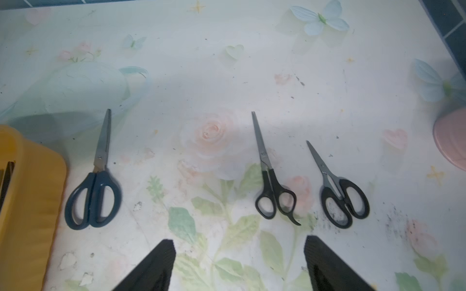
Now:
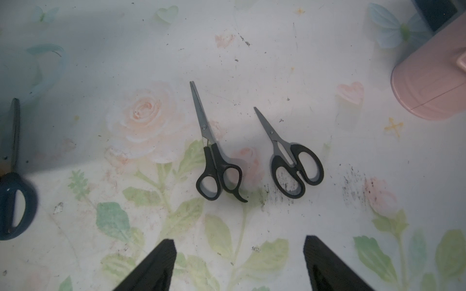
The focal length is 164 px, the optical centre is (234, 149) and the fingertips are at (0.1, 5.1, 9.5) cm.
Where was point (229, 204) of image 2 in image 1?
[282, 225]
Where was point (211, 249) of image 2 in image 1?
[265, 263]
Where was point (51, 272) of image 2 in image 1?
[129, 260]
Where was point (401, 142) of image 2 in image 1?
[442, 190]
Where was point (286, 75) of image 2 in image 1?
[335, 115]
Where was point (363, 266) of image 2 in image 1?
out of view
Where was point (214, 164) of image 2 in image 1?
[271, 187]
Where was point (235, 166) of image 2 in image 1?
[290, 192]
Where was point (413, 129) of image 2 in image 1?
[454, 179]
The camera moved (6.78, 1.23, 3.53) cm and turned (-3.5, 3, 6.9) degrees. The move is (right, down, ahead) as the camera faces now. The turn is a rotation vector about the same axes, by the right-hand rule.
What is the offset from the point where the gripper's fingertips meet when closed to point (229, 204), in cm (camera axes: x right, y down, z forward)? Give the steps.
Match in image 1: (282, 225)
Lens distortion: small
Corrected for the turn = (282, 225) rotated by (3.5, -3, -6.9) degrees = (280, 207)
Shift in x = 280 - 229 = 51 px
Pixels from centre = 280 - 234 = 46 px
Depth = (focal length * move right - pixels from centre * move ahead) / shift = (164 * 6.78 - 46 * 3.53) / 51 = (1111.92 - 162.38) / 51 = 949.54 / 51 = 18.6 cm
Right of the camera ≈ -0.5 cm
Down from the camera ≈ 5.9 cm
Offset = (right, down, depth) - fingertips = (-0.5, 5.9, 18.6) - (0.1, 5.1, 9.5) = (-0.6, 0.8, 9.1) cm
Would closing now pinch that exact spot? no
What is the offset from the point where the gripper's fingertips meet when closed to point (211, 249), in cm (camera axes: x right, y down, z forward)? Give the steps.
Match in image 1: (265, 263)
Lens distortion: small
Corrected for the turn = (265, 263) rotated by (3.5, -3, -6.9) degrees = (267, 244)
Shift in x = 267 - 211 = 56 px
Pixels from centre = 267 - 234 = 33 px
Depth = (focal length * move right - pixels from centre * move ahead) / shift = (164 * 6.78 - 33 * 3.53) / 56 = (1111.92 - 116.49) / 56 = 995.43 / 56 = 17.8 cm
Right of the camera ≈ -2.5 cm
Down from the camera ≈ 10.1 cm
Offset = (right, down, depth) - fingertips = (-2.5, 10.1, 17.8) - (0.1, 5.1, 9.5) = (-2.6, 5.0, 8.3) cm
Would closing now pinch that exact spot? no
